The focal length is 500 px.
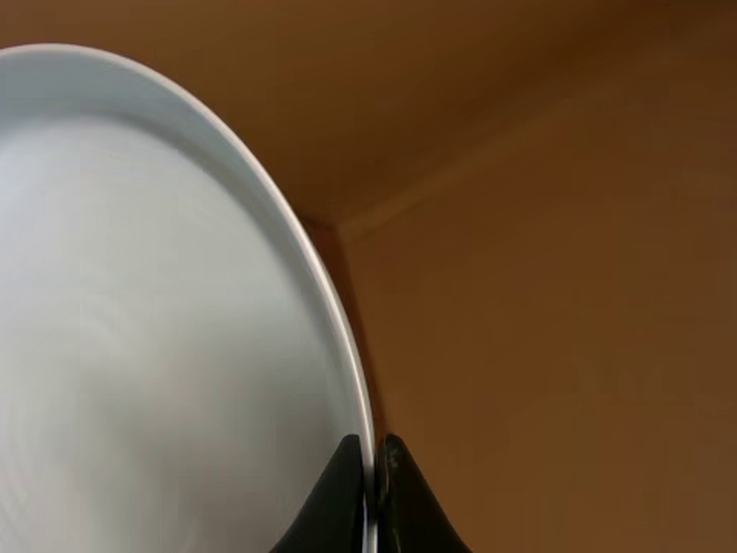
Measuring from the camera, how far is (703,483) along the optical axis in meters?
0.44

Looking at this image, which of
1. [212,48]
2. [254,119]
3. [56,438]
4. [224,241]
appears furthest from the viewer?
[254,119]

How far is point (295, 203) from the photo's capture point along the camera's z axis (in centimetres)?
59.7

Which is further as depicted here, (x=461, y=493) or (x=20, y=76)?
(x=461, y=493)

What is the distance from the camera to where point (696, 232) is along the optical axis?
0.46m

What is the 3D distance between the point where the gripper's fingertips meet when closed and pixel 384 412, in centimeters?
54.4

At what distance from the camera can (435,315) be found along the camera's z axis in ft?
1.95

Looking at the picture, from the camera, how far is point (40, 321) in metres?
0.14

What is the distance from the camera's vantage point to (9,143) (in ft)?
0.45

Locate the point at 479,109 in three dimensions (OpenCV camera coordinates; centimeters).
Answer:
(11.4, -17.0, 50.7)

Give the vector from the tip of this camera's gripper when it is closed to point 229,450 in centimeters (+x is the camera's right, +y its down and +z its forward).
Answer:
(-3.3, 0.6, 2.2)

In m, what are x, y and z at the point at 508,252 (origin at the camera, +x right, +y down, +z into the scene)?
(0.155, -0.026, 0.550)

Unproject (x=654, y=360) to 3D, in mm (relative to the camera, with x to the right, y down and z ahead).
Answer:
(273, 80, 471)

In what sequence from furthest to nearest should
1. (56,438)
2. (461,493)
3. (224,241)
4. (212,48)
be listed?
(461,493), (212,48), (56,438), (224,241)

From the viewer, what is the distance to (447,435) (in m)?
0.57

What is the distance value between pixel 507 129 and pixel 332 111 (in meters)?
0.20

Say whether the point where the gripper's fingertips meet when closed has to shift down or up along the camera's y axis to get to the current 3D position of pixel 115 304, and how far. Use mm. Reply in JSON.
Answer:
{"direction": "up", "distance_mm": 27}

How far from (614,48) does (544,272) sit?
0.736ft

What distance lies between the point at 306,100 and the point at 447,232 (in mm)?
241

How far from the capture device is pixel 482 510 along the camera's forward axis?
1.791 feet

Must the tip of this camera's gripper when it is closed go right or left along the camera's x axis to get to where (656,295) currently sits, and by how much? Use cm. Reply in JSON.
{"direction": "right", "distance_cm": 27.5}

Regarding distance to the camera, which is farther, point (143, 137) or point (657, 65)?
point (657, 65)

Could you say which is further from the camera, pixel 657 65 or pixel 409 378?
pixel 409 378

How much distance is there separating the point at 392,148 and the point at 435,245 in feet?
0.43

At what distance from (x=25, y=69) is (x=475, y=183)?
498 mm

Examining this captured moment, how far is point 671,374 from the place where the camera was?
463mm

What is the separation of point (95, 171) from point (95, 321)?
40 millimetres
